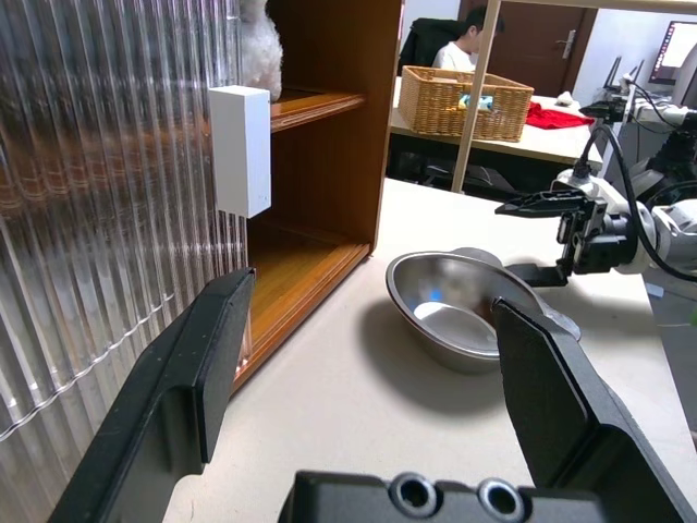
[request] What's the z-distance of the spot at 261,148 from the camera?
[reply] 198 mm
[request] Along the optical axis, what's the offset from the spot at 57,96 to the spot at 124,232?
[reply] 38 mm
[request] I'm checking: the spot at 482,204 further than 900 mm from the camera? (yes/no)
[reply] No
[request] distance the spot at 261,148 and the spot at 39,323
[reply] 112 mm
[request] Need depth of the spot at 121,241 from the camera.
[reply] 167 mm
